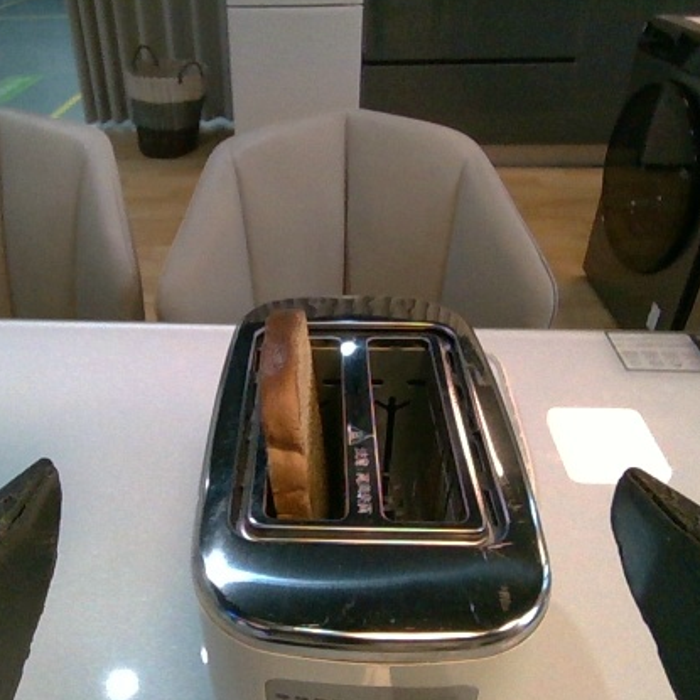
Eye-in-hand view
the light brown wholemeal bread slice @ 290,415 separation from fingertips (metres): 0.21
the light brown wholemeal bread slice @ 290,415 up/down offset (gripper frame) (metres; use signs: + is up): -0.12
